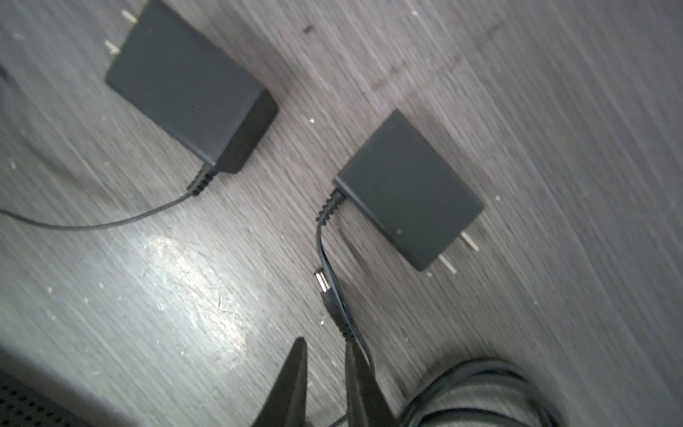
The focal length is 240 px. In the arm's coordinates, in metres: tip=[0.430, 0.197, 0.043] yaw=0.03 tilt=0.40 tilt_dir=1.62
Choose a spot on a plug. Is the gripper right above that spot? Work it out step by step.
Plug: at (322, 283)
Where the gripper would land: (324, 318)
Error right in the picture ≈ -0.001 m
Error up in the picture ≈ 0.017 m
Picture right, in the arm's axes = (cos(yaw), sin(yaw)) = (cos(0.03), sin(0.03)) = (1.000, 0.030)
Picture up, in the arm's axes = (-sin(yaw), cos(yaw)) = (-0.030, 1.000)
Move = error right * picture right + error up * picture up = -0.001 * (1.000, 0.030) + 0.017 * (-0.030, 1.000) = (-0.002, 0.017) m
Target = tip + move = (0.430, 0.197) + (-0.002, 0.017) = (0.428, 0.214) m
Length of the move = sqrt((-0.002)^2 + 0.017^2) = 0.017 m
Lined up (within 0.02 m)? 0.017 < 0.02, so yes
